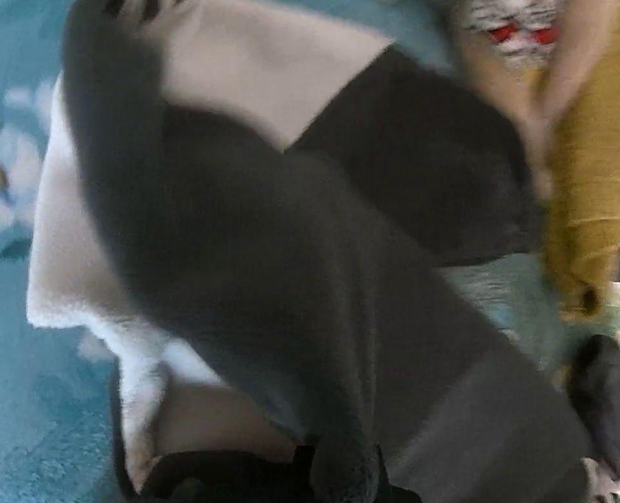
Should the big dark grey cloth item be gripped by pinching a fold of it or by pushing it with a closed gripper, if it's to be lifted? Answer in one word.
Pinching
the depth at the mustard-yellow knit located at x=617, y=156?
9.4 inches.
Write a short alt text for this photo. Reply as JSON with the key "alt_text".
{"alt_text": "A rumpled dark grey and pale garment or cloth lying on a blue-green patterned fabric, with a mustard-yellow item beside it"}
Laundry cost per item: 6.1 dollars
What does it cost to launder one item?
6.1 dollars per item
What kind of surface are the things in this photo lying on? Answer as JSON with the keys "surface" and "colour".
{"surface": "soft patterned fabric", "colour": "blue-green"}
